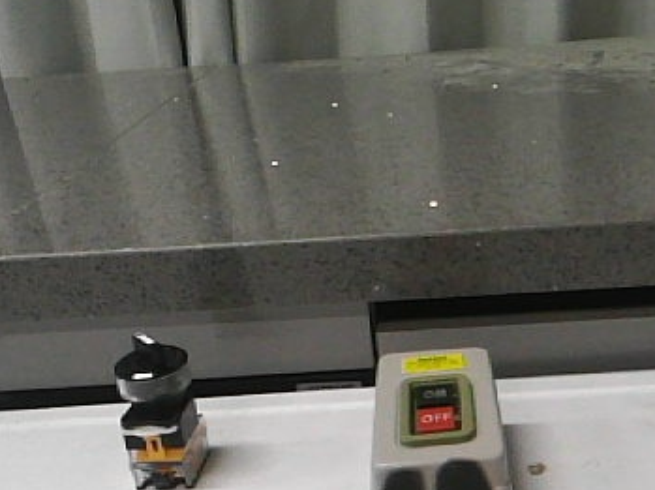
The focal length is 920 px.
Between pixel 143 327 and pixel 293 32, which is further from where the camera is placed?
pixel 293 32

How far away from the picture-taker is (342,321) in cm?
53.1

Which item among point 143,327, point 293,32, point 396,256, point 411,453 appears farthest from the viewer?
point 293,32

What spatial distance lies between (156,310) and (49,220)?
0.106 metres

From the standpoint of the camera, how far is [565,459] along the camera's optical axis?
44.5cm

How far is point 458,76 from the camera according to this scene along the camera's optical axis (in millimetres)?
912

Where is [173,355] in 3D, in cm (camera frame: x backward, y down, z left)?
(-45.7, 5.4, 7.4)

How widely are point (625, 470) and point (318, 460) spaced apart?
0.154 m

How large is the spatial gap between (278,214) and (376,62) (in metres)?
0.509

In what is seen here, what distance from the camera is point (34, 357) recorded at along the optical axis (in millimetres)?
559

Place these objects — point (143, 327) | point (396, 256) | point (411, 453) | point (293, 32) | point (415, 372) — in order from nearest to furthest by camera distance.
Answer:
1. point (411, 453)
2. point (415, 372)
3. point (396, 256)
4. point (143, 327)
5. point (293, 32)

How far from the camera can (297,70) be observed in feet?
3.312

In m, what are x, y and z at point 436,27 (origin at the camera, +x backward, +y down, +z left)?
(-1.055, -0.247, -0.124)

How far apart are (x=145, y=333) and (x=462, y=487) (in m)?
0.454

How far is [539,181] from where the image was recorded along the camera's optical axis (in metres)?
0.565

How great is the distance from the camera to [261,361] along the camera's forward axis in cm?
54.9

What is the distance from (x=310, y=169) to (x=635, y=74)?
0.369 meters

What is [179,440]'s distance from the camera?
0.452 meters

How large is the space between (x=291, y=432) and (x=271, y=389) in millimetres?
56

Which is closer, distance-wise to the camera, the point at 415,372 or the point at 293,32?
the point at 415,372

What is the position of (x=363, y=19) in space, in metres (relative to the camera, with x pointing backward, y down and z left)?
(-1.078, -0.258, -0.042)

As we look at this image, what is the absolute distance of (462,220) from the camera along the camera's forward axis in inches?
20.01
